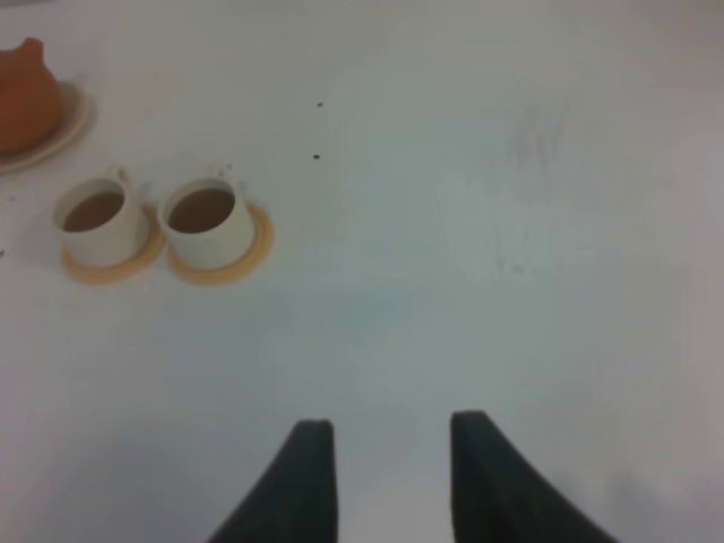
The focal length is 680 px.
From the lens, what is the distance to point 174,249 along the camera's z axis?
460 millimetres

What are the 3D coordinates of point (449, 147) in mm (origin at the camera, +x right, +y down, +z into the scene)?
(65, -92, 489)

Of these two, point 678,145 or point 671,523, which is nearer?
point 671,523

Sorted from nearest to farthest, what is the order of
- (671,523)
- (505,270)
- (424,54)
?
1. (671,523)
2. (505,270)
3. (424,54)

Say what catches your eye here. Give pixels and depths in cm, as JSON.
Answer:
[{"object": "teapot", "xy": [23, 96], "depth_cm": 52.5}, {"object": "teacups", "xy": [102, 221], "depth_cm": 45.6}]

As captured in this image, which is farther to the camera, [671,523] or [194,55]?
[194,55]

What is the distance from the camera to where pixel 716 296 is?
385 millimetres

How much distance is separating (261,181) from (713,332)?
30.6 centimetres

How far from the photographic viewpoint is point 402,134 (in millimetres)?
504

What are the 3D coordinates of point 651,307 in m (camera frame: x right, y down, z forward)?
(0.164, 0.018, 0.387)

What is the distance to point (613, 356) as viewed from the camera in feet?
1.219

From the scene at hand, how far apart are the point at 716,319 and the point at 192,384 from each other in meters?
0.296

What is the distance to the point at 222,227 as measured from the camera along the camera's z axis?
16.31 inches

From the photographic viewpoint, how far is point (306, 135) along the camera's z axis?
1.705ft

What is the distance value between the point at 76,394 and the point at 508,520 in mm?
377

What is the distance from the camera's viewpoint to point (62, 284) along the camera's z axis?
463 millimetres

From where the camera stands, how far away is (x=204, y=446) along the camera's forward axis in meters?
0.374

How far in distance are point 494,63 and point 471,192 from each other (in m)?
0.139
